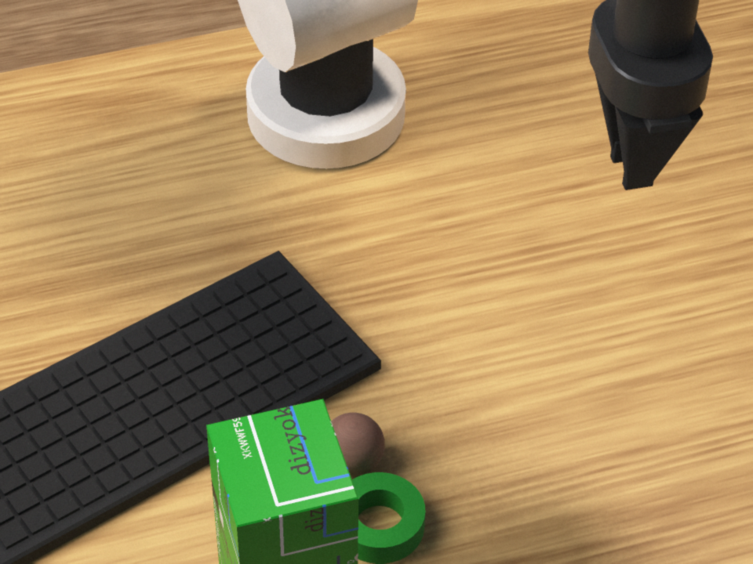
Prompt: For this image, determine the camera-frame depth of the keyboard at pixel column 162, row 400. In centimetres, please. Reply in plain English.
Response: Its depth is about 126 cm.

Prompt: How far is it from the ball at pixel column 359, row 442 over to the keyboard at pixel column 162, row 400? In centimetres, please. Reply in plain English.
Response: Just about 15 cm.

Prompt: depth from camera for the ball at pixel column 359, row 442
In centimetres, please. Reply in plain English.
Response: That's 122 cm.

